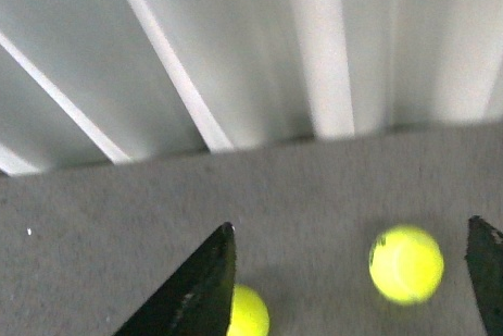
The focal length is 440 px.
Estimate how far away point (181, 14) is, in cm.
38.4
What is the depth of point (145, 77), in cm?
46.0
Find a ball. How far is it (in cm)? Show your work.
Position in the image: (405, 260)
Edge pixels: (369, 265), (443, 265)
Size in pixels = 443 - 369 = 74 px
Physical size ≈ 7.2 cm
Depth = focal length × physical size / size in pixels = 440 × 7.2 / 74 = 42.8 cm
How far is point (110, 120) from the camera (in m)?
0.503
